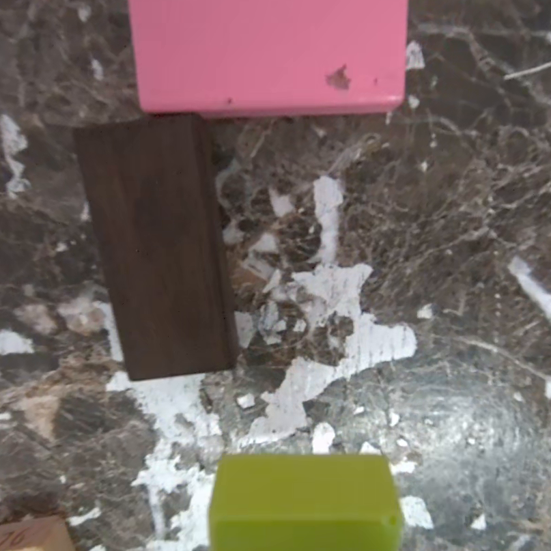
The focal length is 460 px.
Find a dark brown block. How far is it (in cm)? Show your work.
Pixel: (155, 249)
Edges: (99, 254), (222, 239)
Size in the image = sqrt((222 - 99)**2 + (254 - 239)**2) = 124 px
Real size ~ 3.0 cm
Depth = focal length * real size / size in the image = 460 * 3.0 / 124 = 11.1 cm
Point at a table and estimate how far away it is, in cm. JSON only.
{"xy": [545, 233], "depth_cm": 12.9}
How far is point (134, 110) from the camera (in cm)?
11.8
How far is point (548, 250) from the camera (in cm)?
13.0
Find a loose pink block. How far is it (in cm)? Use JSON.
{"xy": [269, 28], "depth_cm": 10.0}
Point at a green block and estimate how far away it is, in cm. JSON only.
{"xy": [301, 539], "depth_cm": 7.2}
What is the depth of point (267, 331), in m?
0.135
